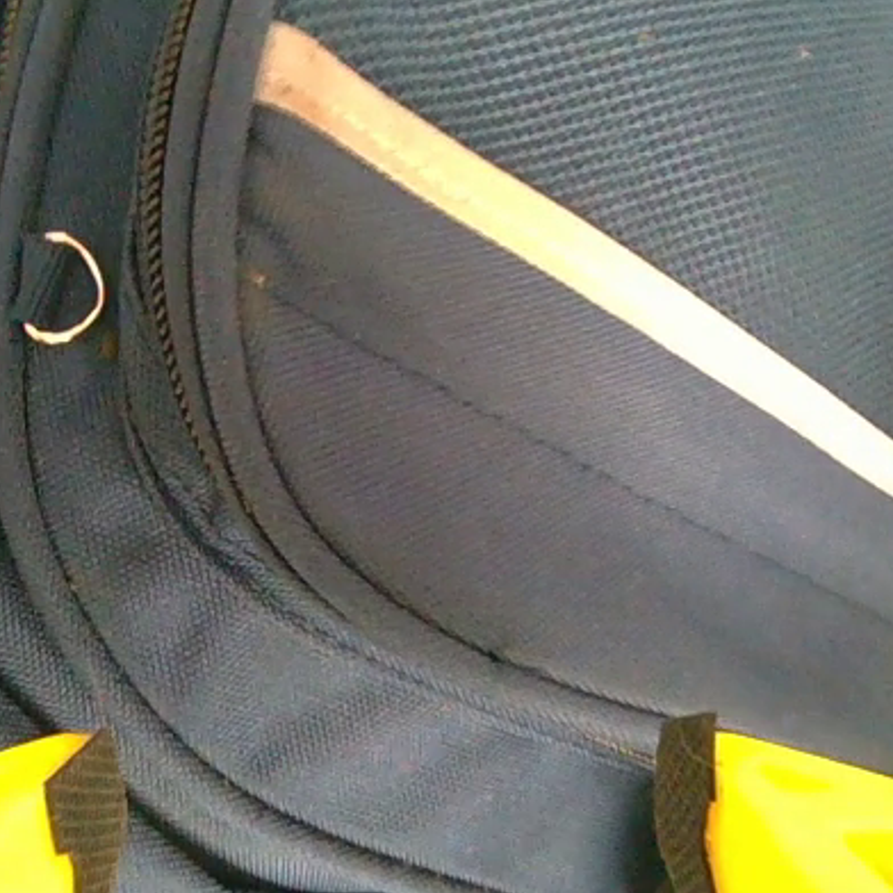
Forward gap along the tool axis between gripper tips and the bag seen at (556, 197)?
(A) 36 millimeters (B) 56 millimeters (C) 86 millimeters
B
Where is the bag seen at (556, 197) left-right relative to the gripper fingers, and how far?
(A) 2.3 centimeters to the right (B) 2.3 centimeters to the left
A
